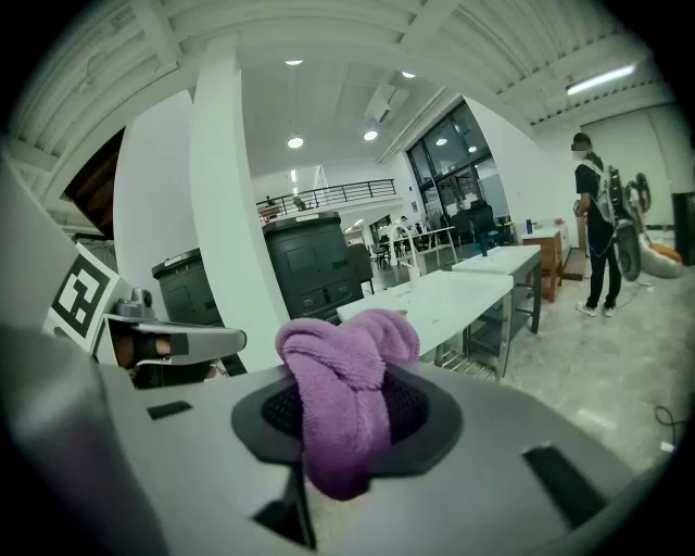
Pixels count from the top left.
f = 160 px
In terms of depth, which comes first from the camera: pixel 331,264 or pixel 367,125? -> pixel 331,264
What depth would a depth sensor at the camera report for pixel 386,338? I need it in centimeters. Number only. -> 10.4
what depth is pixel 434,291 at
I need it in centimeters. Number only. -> 69.3
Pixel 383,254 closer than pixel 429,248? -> No
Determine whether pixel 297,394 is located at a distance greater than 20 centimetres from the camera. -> No
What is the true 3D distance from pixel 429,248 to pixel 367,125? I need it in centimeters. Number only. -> 447.6
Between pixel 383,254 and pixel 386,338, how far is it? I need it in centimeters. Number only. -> 419.3
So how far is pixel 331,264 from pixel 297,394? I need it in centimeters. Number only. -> 85.7
